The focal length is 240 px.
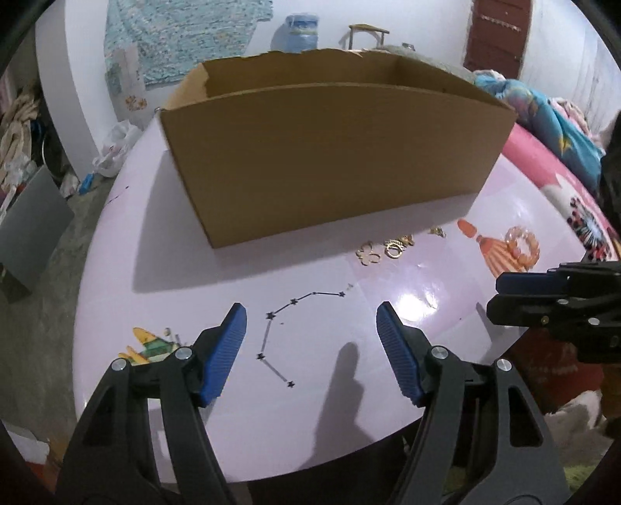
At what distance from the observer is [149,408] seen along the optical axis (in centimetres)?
9.7

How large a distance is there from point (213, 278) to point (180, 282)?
0.027 m

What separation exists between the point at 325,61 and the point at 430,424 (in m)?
0.363

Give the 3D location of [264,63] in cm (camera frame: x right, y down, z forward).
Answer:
(-6.0, -23.4, 23.2)

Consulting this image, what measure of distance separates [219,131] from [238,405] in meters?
0.148

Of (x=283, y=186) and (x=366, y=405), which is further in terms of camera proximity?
(x=283, y=186)

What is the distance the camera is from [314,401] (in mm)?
113

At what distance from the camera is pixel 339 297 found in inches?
6.05

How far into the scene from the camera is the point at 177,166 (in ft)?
0.361

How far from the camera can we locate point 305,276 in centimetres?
16.2

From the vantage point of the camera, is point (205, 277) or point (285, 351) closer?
point (285, 351)

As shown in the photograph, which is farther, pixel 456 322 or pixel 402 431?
pixel 456 322

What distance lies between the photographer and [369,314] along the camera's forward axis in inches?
5.75

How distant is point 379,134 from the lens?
0.132 meters

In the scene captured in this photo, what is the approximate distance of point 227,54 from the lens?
129.3cm

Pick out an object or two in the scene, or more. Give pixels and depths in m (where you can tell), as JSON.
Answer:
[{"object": "star constellation", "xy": [294, 302], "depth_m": 0.150}, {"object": "small charm", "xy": [439, 232], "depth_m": 0.190}, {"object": "brown cardboard box", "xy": [330, 155], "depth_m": 0.137}, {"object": "pink bead bracelet", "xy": [522, 247]}]

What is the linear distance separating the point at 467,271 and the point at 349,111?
0.496 feet

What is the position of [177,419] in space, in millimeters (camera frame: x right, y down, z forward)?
(-36, 46, 44)
